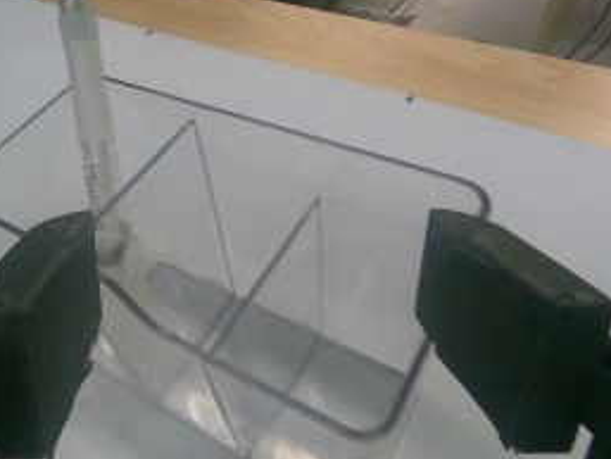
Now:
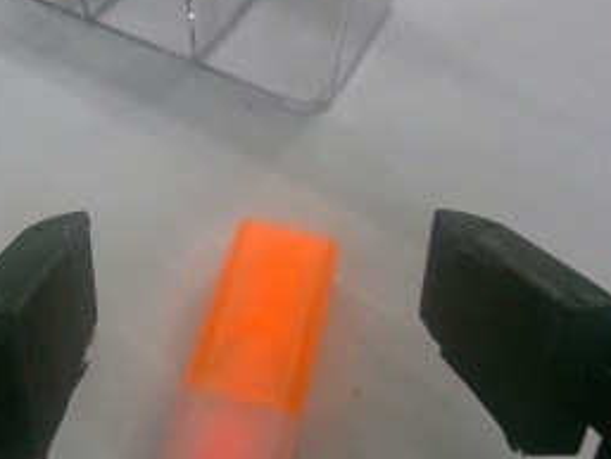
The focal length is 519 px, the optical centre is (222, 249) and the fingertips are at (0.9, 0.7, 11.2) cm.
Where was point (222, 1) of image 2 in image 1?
[271, 384]
